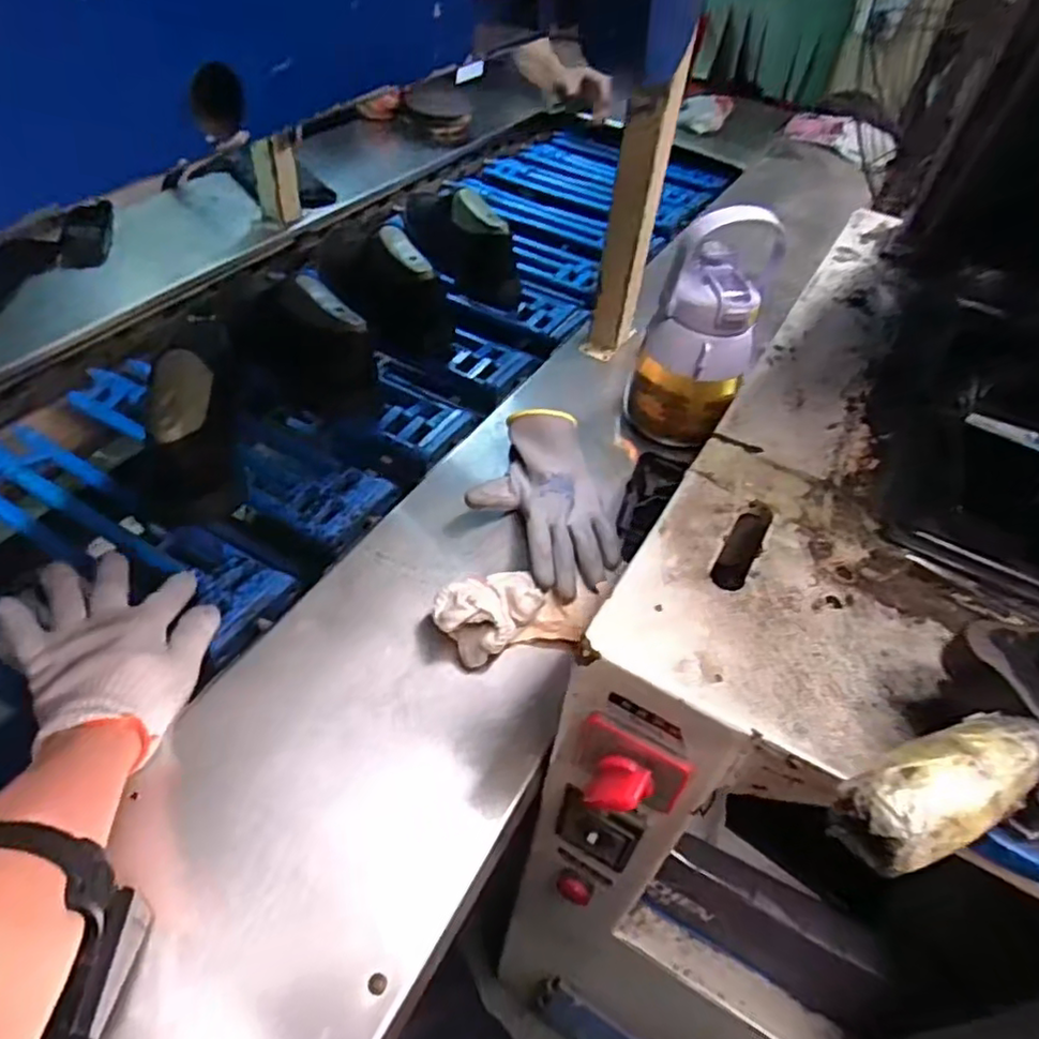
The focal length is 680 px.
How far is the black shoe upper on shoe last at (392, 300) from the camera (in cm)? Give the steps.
Edges: (336, 228), (447, 355)
Real size ≈ 21.0 cm
Size in pixels = √((447 − 336)² + (355 − 228)²) = 169 px
Depth = focal length × real size ÷ size in pixels = 680 × 21.0 ÷ 169 = 84.5 cm
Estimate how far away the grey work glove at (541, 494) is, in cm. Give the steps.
Edges: (506, 427), (620, 559)
Real size ≈ 15.6 cm
Size in pixels = √((620 − 506)² + (559 − 427)²) = 174 px
Depth = focal length × real size ÷ size in pixels = 680 × 15.6 ÷ 174 = 61.0 cm
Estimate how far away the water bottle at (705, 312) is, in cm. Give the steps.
Edges: (753, 205), (665, 446)
Real size ≈ 25.0 cm
Size in pixels = √((753 − 665)² + (446 − 205)²) = 257 px
Depth = focal length × real size ÷ size in pixels = 680 × 25.0 ÷ 257 = 66.1 cm
